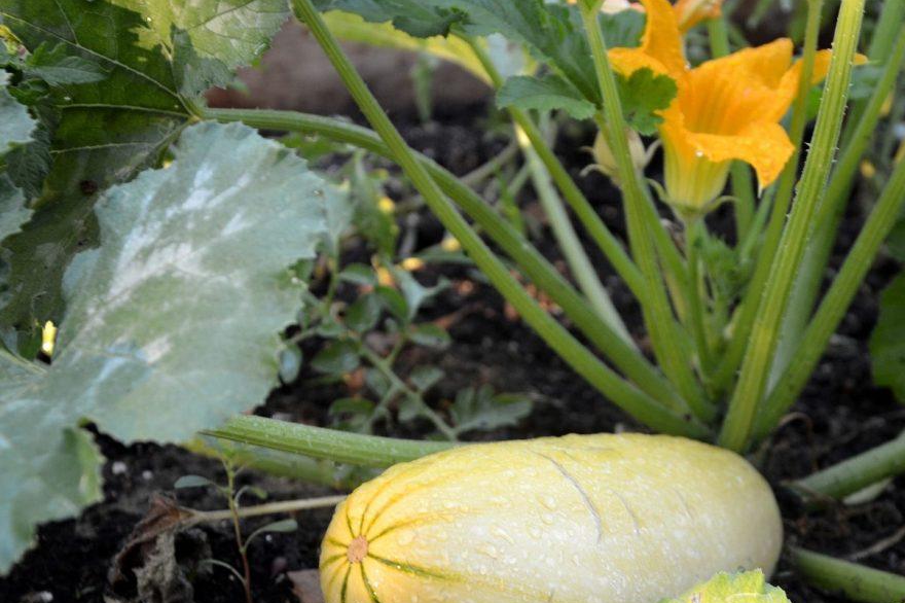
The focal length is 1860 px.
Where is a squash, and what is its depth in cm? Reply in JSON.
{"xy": [529, 562], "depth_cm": 84.4}
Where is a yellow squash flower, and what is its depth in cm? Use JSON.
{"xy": [716, 105], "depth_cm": 101.1}
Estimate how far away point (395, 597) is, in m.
0.831
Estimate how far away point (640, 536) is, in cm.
88.4
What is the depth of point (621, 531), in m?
0.878
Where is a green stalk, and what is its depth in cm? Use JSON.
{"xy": [491, 227], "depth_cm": 104.6}
